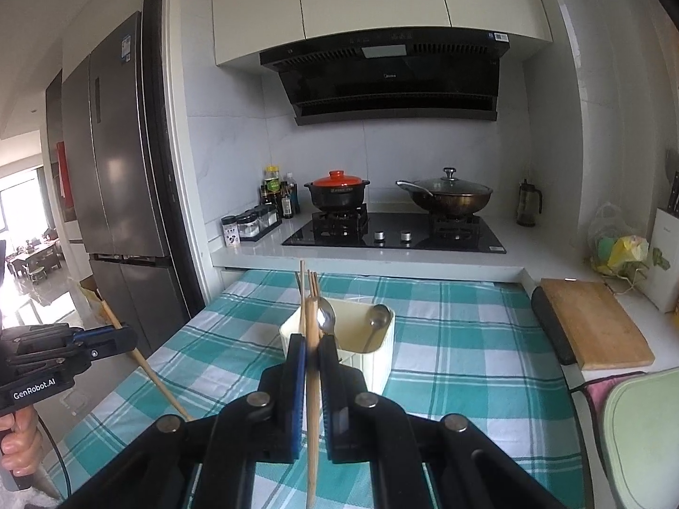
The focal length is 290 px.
(1) Is the pixel column number of the wok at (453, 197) lower than that of the image's centre column?
Solution: no
(2) Suppose the image is cut down the middle and the two halves trade places. Would the wok then sit in the right-hand half?
Solution: no
